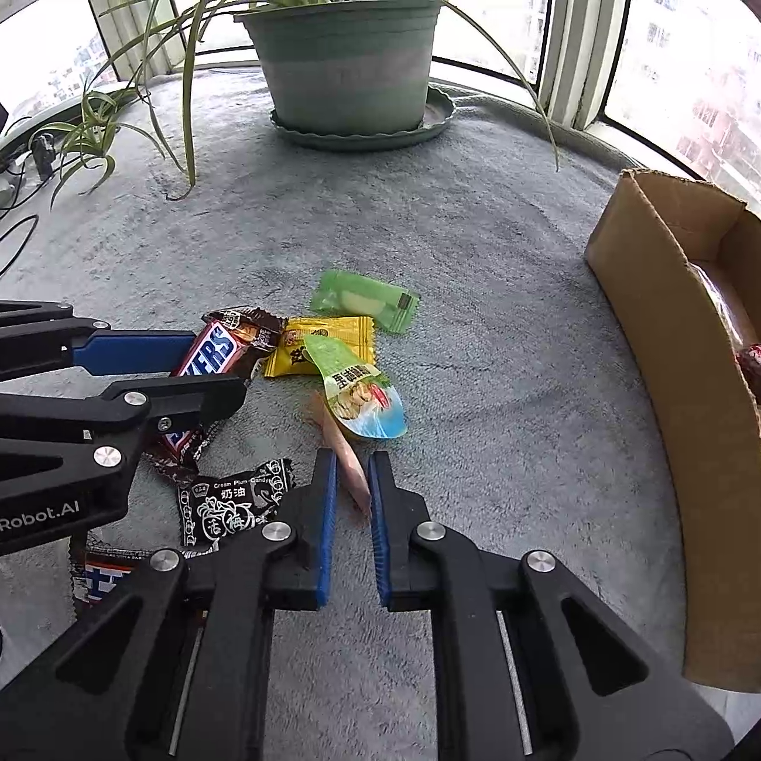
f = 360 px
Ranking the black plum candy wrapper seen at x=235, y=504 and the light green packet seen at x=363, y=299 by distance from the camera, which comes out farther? the light green packet
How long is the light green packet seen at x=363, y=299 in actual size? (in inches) 1.9 inches
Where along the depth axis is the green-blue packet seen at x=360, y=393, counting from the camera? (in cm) 12.7 centimeters
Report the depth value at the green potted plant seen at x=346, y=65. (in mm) 165 millimeters
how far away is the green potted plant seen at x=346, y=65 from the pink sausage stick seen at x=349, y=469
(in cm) 22.7 centimeters
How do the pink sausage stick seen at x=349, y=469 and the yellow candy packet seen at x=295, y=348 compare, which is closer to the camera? the pink sausage stick
